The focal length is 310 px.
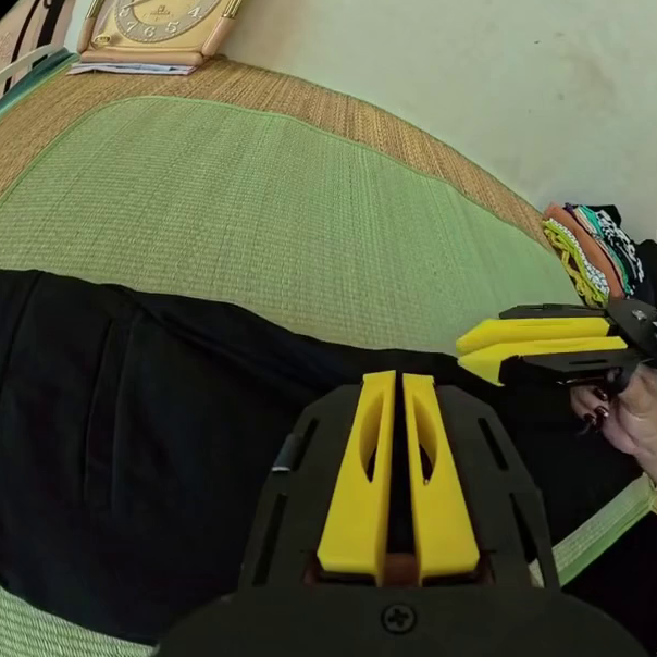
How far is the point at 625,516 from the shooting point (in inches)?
12.15

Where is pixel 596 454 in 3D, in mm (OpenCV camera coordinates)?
(458, 201, 357)

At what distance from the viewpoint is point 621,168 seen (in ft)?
2.365

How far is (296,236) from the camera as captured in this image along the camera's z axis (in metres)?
0.377

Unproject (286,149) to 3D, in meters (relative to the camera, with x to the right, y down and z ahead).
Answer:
(-0.080, -0.296, 0.475)

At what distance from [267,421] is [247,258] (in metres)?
0.185

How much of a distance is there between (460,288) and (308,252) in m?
0.242

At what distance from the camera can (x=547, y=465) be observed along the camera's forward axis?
12.02 inches

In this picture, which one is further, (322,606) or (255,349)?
(255,349)

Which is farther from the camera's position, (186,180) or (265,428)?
(186,180)

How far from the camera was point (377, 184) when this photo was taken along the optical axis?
0.516 meters

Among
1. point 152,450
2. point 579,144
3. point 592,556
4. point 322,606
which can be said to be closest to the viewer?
point 322,606

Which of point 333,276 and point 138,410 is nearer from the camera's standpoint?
point 138,410

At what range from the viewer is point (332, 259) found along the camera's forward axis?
378mm

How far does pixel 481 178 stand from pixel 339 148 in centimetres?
51.5

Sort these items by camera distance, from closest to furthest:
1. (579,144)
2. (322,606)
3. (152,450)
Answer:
(322,606) < (152,450) < (579,144)

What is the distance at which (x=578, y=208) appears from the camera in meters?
0.794

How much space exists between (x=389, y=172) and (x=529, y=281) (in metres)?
0.377

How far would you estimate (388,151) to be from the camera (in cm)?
62.2

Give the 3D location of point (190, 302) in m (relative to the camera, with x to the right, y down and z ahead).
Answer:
(-0.120, -0.025, 0.259)

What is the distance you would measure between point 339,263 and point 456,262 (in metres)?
0.226

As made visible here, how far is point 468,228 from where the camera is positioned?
571mm

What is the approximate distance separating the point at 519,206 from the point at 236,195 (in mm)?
920
